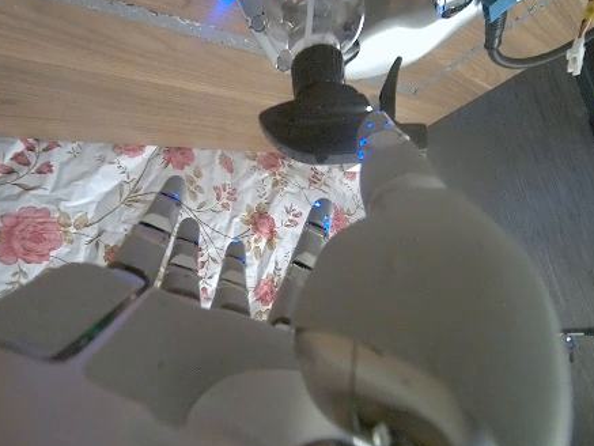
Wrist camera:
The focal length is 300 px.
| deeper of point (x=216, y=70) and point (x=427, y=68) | point (x=427, y=68) |
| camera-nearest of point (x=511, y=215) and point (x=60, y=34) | point (x=60, y=34) |
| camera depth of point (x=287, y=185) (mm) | 709 |
